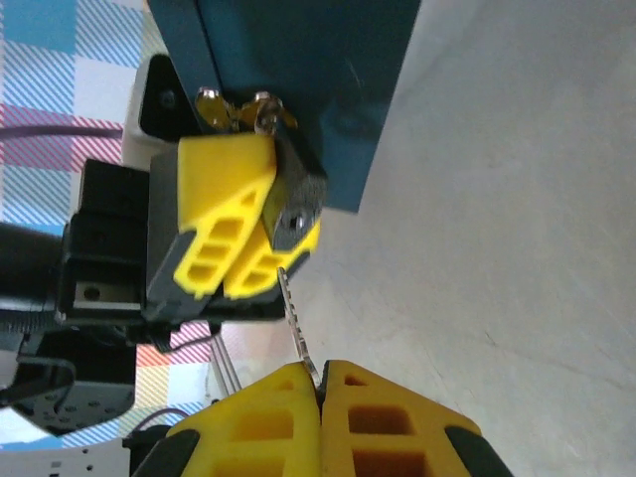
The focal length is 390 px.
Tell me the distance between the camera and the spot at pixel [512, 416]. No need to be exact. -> Its depth is about 16 cm.
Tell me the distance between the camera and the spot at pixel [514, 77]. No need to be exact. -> Its depth is about 17 cm.
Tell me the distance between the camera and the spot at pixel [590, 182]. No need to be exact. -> Its depth is about 14 cm.
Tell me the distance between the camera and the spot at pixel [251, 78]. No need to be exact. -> Its depth is about 12 cm.
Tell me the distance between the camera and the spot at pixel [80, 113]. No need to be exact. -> Its depth is about 60 cm.
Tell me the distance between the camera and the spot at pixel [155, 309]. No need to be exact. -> Its depth is about 15 cm.
